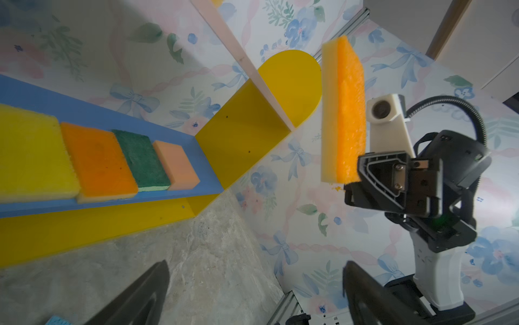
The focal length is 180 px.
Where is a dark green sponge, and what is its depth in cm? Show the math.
Pixel: (150, 176)
Edges: (130, 132), (156, 190)
Size in pixels = √((156 - 130)² + (190 - 132)²) = 64 px
True size ≈ 11.8 cm
Depth = focal length · true size / size in pixels = 180 · 11.8 / 64 = 33.2 cm
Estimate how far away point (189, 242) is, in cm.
51.3
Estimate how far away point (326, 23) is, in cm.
75.8
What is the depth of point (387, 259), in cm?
64.9
